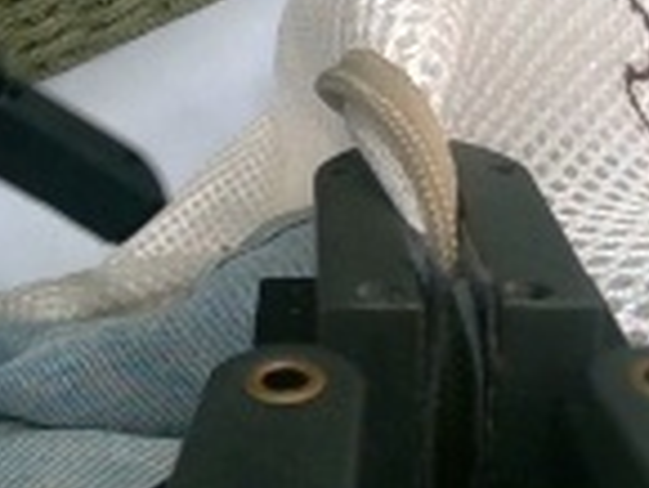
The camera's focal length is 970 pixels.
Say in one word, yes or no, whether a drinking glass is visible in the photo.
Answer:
No
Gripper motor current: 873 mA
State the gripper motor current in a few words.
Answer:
873 mA
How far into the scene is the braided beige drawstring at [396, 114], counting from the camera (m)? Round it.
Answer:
approx. 0.11 meters
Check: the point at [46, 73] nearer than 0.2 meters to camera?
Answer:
no
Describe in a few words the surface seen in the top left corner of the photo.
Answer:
green, woven-looking surface
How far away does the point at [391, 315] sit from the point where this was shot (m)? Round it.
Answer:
approx. 0.08 meters
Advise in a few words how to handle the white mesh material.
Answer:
lift gently, avoid snagging it
